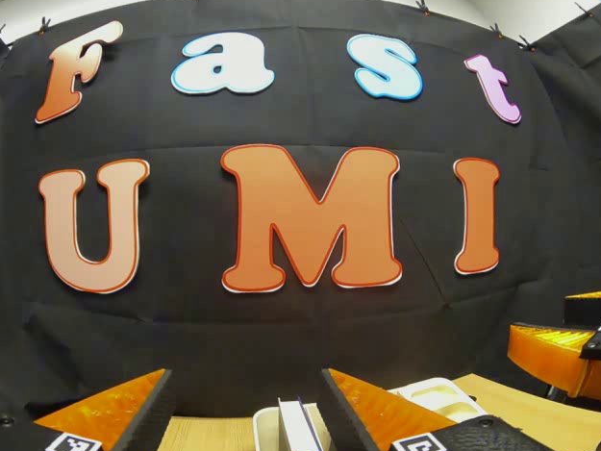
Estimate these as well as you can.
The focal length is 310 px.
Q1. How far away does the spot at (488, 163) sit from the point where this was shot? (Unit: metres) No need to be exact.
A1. 0.71 m

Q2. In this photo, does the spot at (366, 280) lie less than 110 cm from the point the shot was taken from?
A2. Yep

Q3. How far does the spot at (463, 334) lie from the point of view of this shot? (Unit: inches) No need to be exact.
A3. 27 in

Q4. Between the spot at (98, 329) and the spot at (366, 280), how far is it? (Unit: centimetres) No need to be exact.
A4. 60 cm

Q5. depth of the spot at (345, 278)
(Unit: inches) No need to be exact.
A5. 24 in

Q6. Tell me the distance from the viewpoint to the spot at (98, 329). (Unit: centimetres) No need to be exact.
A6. 53 cm

